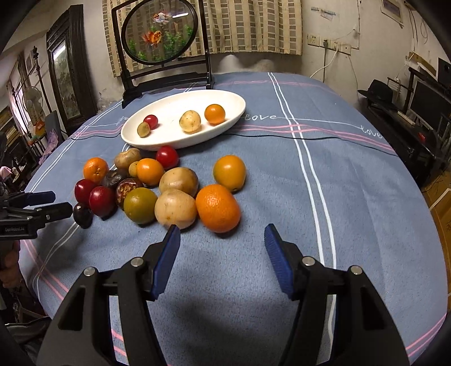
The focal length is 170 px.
A grasp on the big orange located at (218, 208) requires a jaw opening of about 0.035 m.
As the crow flies, the big orange located at (218, 208) to the tan fruit located at (175, 208) is 0.040 m.
